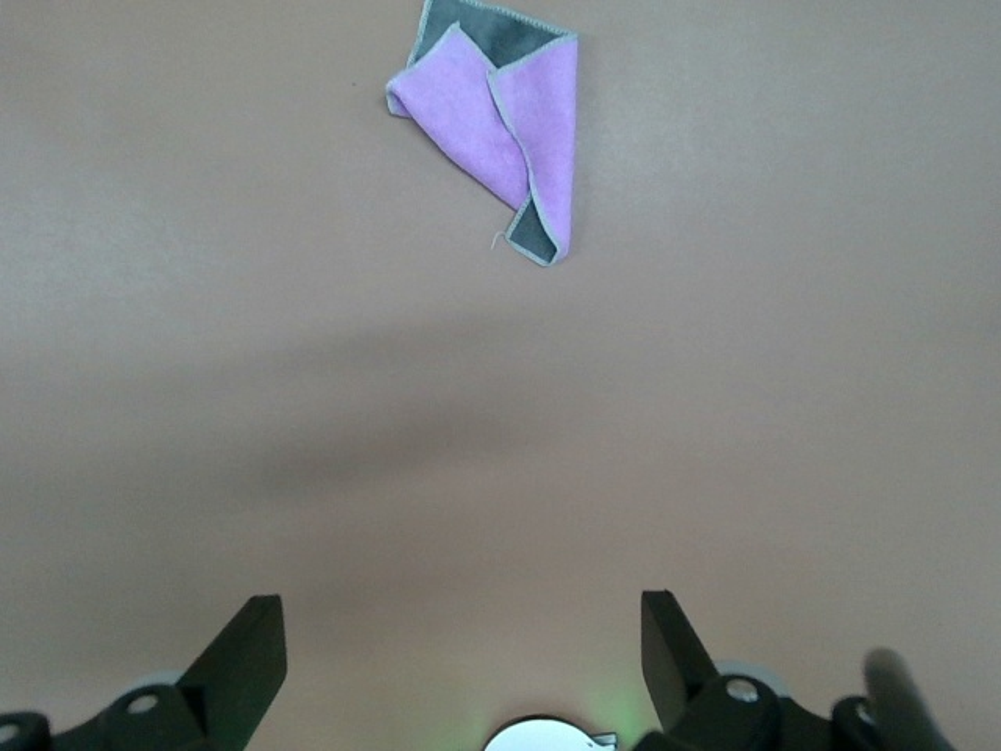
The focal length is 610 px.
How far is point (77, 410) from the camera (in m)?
0.614
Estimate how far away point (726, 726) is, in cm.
9.5
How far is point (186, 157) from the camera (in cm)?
55.4
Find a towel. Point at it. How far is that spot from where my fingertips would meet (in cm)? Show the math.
Where the fingertips would meet: at (464, 598), depth ≈ 16.4 cm
Towel: at (488, 79), depth ≈ 53.2 cm
Forward = object depth - fingertip depth = 53.2 - 16.4 = 36.8 cm
Right of the fingertips ≈ -0.3 cm
Down from the fingertips ≈ -32.4 cm
Total distance = √(forward² + right² + down²) = √(36.8² + (-0.3)² + (-32.4)²) = 49.0 cm
